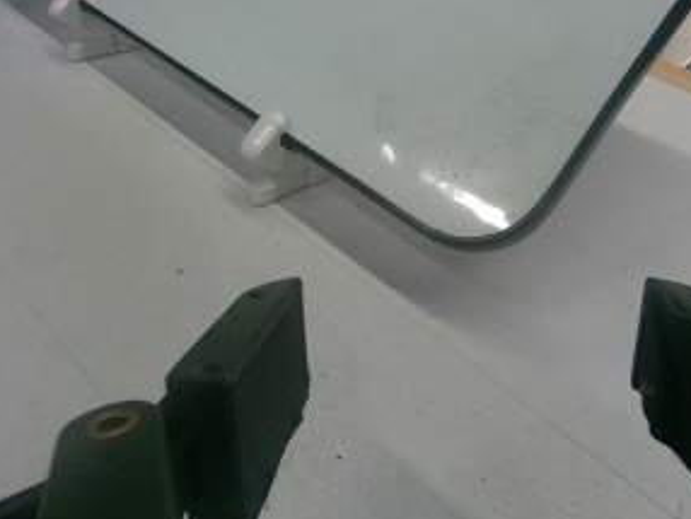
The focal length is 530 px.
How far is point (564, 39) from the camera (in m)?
0.181
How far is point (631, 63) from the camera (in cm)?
17.2
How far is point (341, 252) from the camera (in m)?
0.215
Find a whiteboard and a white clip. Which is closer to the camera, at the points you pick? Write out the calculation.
Whiteboard: pixel (453, 95), depth ≈ 19.2 cm
White clip: pixel (291, 172), depth ≈ 22.8 cm
Depths: 19.2 < 22.8
Answer: whiteboard
